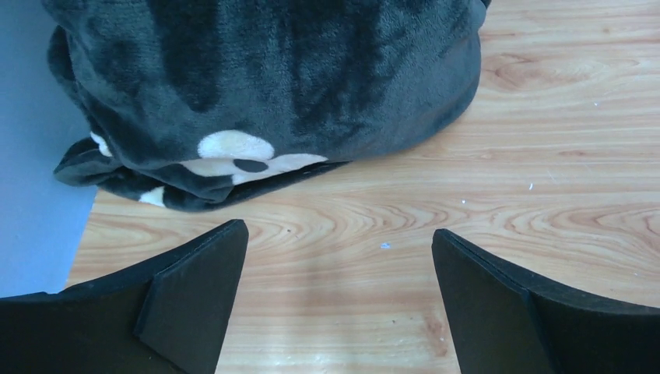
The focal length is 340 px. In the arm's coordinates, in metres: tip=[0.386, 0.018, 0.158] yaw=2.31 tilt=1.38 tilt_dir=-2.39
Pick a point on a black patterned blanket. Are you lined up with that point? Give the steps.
Black patterned blanket: pixel (236, 93)
Spot straight below the gripper: (352, 297)
Gap right in the image ≈ -0.055 m
Gap up in the image ≈ 0.080 m
Image right, in the arm's axes = (cos(yaw), sin(yaw)) = (cos(2.31), sin(2.31)) = (-0.674, 0.739)
Image up, in the arm's axes = (-sin(yaw), cos(yaw)) = (-0.739, -0.674)
Move = gap right · image right + gap up · image up = -0.055 · (-0.674, 0.739) + 0.080 · (-0.739, -0.674) = (-0.022, -0.095) m
New position = tip + move = (0.386, 0.018) + (-0.022, -0.095) = (0.364, -0.077) m
Length of the move = √((-0.022)² + (-0.095)²) = 0.098 m
Lined up (within 0.02 m)? 0.098 ≥ 0.02, so no
